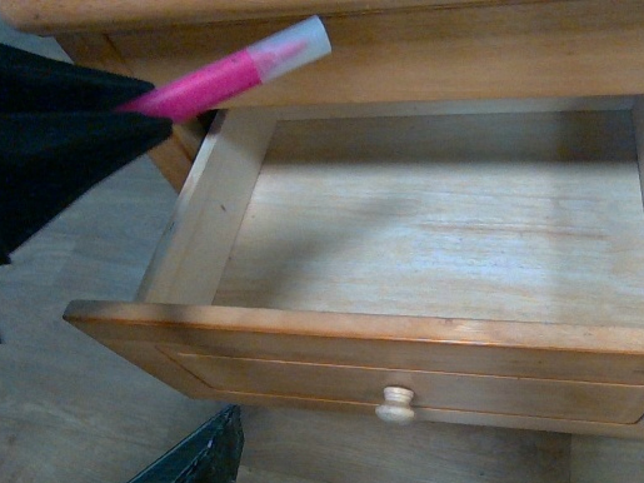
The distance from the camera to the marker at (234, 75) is 199 mm.
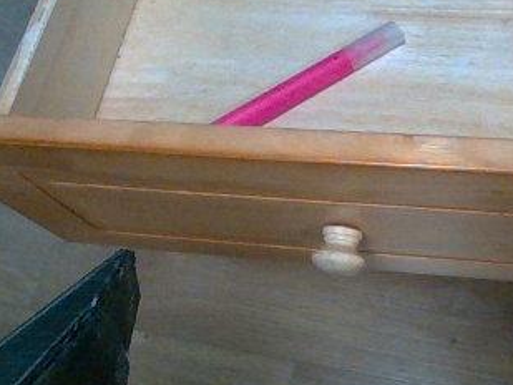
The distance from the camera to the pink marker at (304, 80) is 376 mm.
